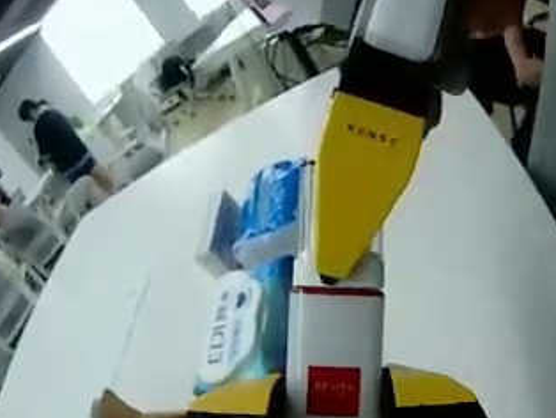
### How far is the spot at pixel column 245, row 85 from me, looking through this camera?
2.436 m

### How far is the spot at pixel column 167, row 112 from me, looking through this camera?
4.601 m

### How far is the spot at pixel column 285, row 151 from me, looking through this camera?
0.630 m

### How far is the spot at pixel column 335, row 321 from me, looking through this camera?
0.105 m

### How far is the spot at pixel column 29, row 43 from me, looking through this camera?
4.556 m

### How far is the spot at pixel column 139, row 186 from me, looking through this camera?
0.997 m

